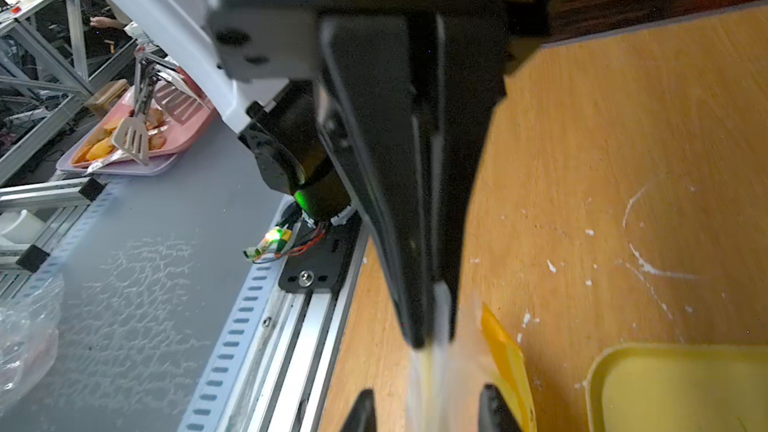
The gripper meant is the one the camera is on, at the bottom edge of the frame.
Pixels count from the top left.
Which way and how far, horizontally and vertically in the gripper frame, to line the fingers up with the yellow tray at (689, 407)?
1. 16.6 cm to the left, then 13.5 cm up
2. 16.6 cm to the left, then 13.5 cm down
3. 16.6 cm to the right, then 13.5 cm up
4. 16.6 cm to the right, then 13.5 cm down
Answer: 4
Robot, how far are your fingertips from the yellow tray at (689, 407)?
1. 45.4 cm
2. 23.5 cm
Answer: 2
